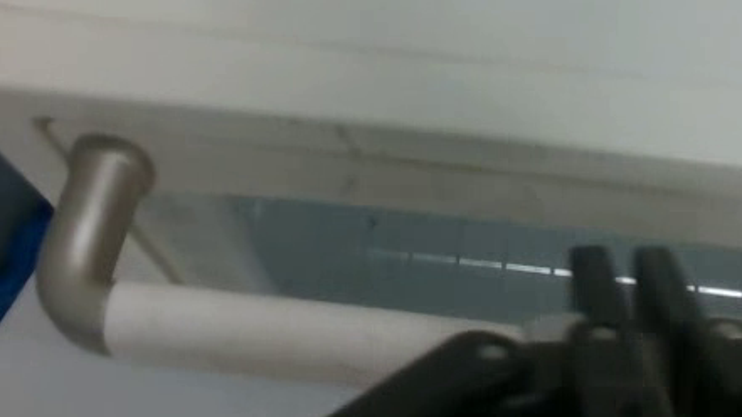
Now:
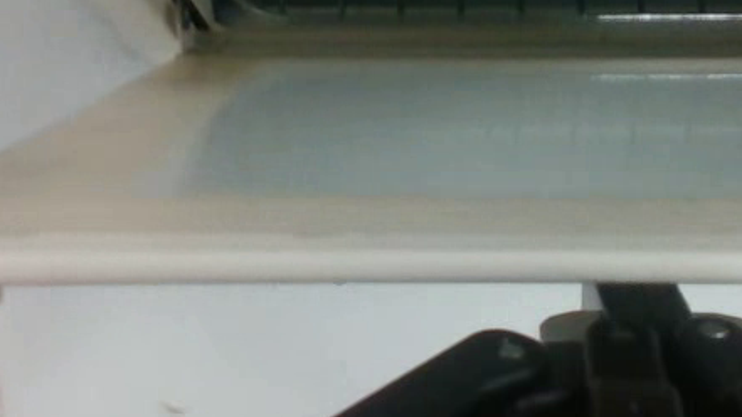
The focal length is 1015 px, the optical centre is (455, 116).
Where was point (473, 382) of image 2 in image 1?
on the gripper
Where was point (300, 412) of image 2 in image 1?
out of view
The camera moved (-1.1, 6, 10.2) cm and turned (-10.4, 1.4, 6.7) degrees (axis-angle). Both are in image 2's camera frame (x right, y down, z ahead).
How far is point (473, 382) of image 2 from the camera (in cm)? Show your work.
Same point in image 1: it moves with the camera, so can't triangulate
Estimated depth ≈ 12.6 cm
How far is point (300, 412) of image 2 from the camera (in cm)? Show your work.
Same point in image 1: out of view, so can't triangulate
Estimated depth ≈ 39.0 cm
